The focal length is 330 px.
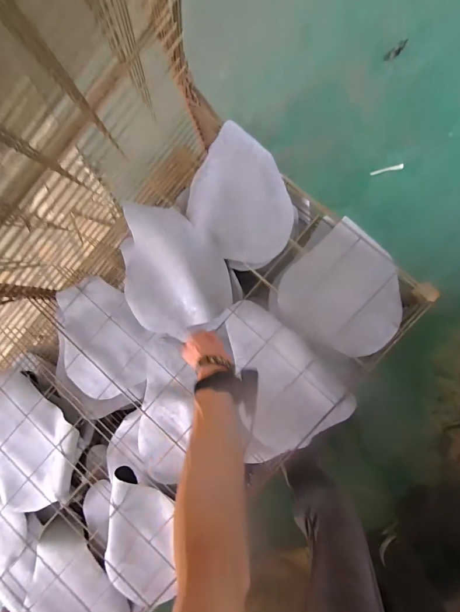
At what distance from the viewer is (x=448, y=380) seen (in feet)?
3.600

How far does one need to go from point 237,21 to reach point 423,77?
2.366 feet

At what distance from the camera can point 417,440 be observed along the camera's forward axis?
112.5 cm

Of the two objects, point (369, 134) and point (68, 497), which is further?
point (369, 134)

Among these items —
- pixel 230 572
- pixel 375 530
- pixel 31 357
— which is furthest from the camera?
pixel 375 530

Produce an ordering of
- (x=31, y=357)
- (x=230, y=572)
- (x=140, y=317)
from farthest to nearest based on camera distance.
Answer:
(x=31, y=357) > (x=140, y=317) > (x=230, y=572)

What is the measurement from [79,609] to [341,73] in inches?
70.14

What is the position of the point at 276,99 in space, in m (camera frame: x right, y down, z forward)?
(0.185, -0.823, 1.324)

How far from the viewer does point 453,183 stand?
3.555 feet

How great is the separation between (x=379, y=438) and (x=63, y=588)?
3.238 ft

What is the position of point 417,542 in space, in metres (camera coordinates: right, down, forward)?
(0.607, 0.770, 1.078)

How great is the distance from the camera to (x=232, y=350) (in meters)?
0.758

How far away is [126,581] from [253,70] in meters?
1.677

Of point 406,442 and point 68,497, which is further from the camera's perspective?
point 406,442

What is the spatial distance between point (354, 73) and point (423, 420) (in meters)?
1.251

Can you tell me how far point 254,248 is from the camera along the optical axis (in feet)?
2.384

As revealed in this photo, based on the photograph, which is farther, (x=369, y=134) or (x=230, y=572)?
(x=369, y=134)

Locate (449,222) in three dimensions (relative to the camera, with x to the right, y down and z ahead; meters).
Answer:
(0.733, -0.280, 1.108)

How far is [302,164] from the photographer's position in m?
1.308

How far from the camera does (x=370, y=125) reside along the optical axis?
3.899 ft

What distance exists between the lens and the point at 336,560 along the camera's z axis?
1.759 feet

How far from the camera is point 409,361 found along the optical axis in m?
1.118

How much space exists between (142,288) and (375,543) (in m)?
1.109
